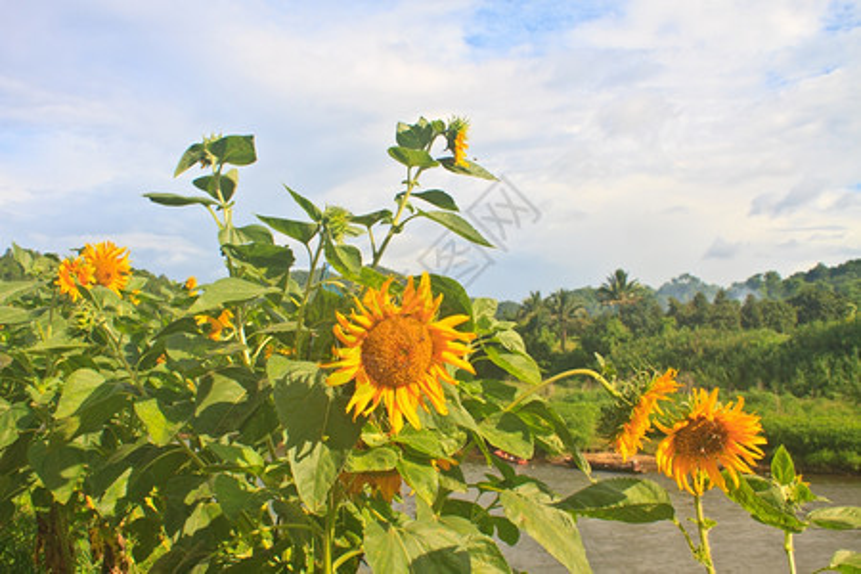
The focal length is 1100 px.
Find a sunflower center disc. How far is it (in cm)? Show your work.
Position in the image: (397, 353)
Edges: (370, 375), (425, 328)
Span in the image = sqrt((425 - 370)^2 + (375 - 328)^2) = 72 px
True span ≈ 7.7 cm
Depth = focal length * true span / span in the image = 1100 * 7.7 / 72 = 117.6 cm
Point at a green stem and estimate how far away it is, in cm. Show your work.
Position in the image: (561, 377)
Edges: (504, 410), (609, 381)
Span in the image = sqrt((609 - 504)^2 + (410 - 381)^2) = 109 px
True span ≈ 13.4 cm
Depth = focal length * true span / span in the image = 1100 * 13.4 / 109 = 135.2 cm
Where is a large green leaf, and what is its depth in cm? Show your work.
Position in the image: (312, 429)
Edges: (299, 362), (324, 507)
Span in the image = sqrt((324 - 299)^2 + (507 - 362)^2) = 147 px
True span ≈ 15.0 cm
Depth = focal length * true span / span in the image = 1100 * 15.0 / 147 = 112.2 cm
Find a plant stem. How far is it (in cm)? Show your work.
Position in the image: (397, 217)
Edges: (374, 266), (419, 171)
Span in the image = sqrt((419 - 374)^2 + (266 - 171)^2) = 105 px
True span ≈ 13.0 cm
Depth = focal length * true span / span in the image = 1100 * 13.0 / 105 = 136.2 cm
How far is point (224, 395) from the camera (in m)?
1.22
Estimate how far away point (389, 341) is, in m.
1.16
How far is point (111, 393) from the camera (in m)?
1.31
